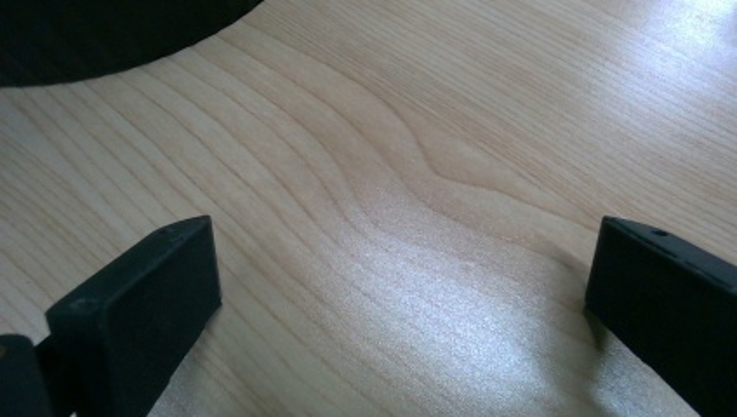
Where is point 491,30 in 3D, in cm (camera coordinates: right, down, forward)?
(4.6, -6.6, 14.0)

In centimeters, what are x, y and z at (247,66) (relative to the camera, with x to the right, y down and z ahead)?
(-4.2, -5.0, 13.3)

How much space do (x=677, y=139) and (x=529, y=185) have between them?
0.052m

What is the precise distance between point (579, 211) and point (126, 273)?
0.111 m

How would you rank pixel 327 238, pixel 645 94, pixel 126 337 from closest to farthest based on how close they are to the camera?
pixel 126 337 < pixel 327 238 < pixel 645 94

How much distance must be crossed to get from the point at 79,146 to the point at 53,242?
32mm

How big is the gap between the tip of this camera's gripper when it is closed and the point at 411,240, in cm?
0.9

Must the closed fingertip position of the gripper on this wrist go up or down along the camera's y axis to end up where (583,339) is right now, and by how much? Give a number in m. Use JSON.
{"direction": "down", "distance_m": 0.026}

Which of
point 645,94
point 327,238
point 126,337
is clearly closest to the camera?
point 126,337

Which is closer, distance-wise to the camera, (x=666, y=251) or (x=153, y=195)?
(x=666, y=251)

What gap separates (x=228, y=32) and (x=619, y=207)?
5.68 inches

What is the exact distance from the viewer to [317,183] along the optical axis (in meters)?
0.112

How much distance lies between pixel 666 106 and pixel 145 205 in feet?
0.549

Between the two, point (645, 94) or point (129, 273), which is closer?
point (129, 273)

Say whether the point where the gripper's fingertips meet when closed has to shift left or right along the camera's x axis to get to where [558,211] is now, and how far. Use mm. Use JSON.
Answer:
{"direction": "right", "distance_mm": 46}

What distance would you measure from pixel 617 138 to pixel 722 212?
34 millimetres

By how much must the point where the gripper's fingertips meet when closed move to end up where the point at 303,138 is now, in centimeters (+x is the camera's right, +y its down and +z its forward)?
(-2.9, -2.9, 0.7)

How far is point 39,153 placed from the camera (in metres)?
0.118

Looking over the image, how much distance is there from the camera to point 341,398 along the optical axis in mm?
88

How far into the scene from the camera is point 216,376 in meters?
0.090

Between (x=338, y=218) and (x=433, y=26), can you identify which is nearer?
(x=338, y=218)

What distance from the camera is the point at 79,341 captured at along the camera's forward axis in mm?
52

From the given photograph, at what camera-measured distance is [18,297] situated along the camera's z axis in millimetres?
99

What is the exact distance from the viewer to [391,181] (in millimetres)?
112

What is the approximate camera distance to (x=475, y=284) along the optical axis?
99 mm

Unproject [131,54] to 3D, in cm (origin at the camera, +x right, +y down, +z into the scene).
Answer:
(-8.1, -5.3, 12.9)

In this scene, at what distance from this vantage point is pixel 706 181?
0.112m
